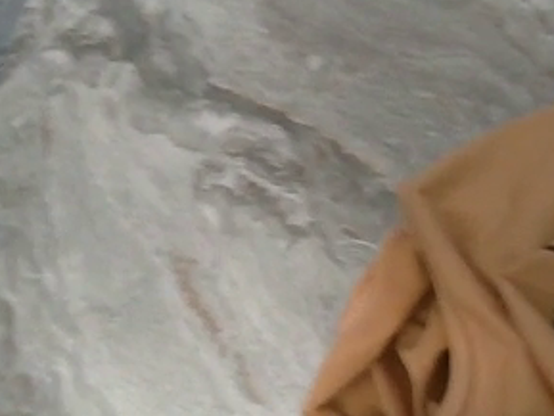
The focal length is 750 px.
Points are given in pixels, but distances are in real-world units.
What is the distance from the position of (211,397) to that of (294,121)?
0.566 feet

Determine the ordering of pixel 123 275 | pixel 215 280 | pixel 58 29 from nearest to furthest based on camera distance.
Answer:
pixel 215 280 → pixel 123 275 → pixel 58 29

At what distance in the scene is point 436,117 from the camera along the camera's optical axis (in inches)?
15.76

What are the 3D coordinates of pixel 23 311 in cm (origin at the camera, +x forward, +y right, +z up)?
(57.1, -19.5, -8.0)

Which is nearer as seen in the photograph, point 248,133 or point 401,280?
point 401,280

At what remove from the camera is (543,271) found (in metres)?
0.295

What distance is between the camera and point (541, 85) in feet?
1.213

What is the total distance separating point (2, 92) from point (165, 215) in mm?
265

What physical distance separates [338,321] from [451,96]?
5.25 inches

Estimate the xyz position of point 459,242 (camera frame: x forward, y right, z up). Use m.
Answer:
(0.340, 0.082, -0.016)

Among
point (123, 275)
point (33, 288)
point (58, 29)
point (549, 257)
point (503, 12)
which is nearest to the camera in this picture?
point (549, 257)

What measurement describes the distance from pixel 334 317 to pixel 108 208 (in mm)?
213

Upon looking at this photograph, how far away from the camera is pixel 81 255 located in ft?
1.793

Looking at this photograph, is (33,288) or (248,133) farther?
(33,288)

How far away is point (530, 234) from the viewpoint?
1.043ft

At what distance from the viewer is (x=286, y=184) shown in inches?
17.66

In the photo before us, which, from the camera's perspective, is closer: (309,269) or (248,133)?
(309,269)

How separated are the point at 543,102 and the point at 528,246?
89 mm

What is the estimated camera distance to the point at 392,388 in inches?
13.69

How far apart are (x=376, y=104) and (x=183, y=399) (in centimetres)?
21.0

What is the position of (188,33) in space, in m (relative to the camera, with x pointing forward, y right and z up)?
(0.538, -0.064, 0.125)

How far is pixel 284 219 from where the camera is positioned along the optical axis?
443 mm

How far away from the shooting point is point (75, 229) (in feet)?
1.830
